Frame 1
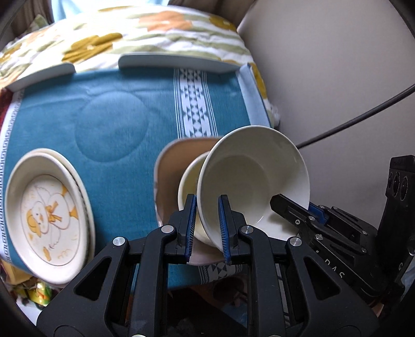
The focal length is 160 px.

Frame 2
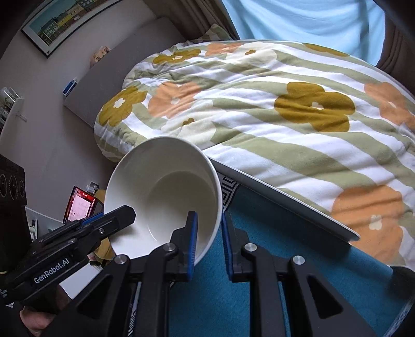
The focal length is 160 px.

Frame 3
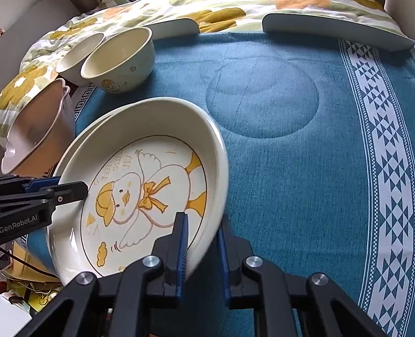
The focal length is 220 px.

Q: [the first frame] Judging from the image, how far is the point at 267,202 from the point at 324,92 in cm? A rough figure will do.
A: 59
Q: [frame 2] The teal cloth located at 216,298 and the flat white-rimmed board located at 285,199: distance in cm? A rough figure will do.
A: 14
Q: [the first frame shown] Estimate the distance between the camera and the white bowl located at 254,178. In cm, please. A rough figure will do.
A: 16
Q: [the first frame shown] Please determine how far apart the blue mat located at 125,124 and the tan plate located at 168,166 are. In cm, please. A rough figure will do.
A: 12
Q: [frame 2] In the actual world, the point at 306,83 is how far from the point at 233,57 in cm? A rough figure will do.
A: 40
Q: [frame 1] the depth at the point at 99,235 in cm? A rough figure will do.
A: 17
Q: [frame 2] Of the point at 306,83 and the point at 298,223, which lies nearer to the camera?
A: point at 298,223
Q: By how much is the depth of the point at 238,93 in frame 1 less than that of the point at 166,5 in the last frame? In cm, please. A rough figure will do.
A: 46
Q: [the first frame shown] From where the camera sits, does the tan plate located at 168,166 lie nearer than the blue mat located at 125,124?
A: yes
